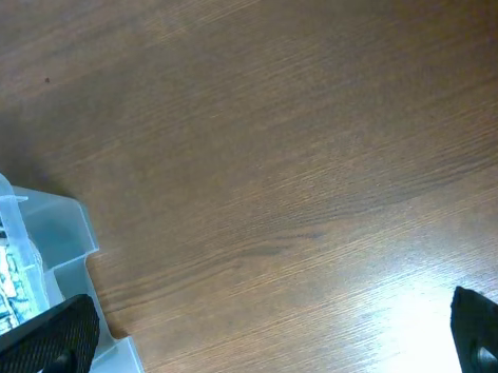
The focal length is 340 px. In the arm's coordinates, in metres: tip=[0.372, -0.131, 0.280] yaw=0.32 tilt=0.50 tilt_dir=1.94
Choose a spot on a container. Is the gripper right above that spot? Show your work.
Container: at (45, 216)
Going straight down, the gripper lands at: (267, 237)
Offset right in the picture ~ -0.197 m
Offset up in the picture ~ 0.023 m
Picture right, in the arm's axes = (cos(yaw), sin(yaw)) = (cos(0.32), sin(0.32)) = (0.949, 0.315)
Picture up, in the arm's axes = (-sin(yaw), cos(yaw)) = (-0.315, 0.949)
Move = offset right * picture right + offset up * picture up = -0.197 * (0.949, 0.315) + 0.023 * (-0.315, 0.949) = (-0.194, -0.040) m
Goal = tip + move = (0.372, -0.131) + (-0.194, -0.040) = (0.178, -0.171) m
Length of the move = sqrt((-0.194)**2 + (-0.040)**2) = 0.198 m
Lined up (within 0.02 m)? 0.198 >= 0.02, so no
